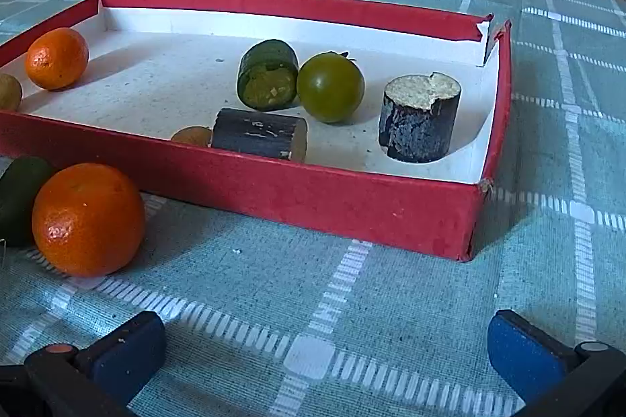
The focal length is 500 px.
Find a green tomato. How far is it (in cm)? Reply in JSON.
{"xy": [330, 87], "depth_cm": 24.2}
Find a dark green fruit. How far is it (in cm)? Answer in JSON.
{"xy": [20, 183], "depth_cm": 17.7}
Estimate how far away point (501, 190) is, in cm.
21.7
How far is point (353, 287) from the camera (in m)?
0.172
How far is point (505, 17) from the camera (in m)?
0.417
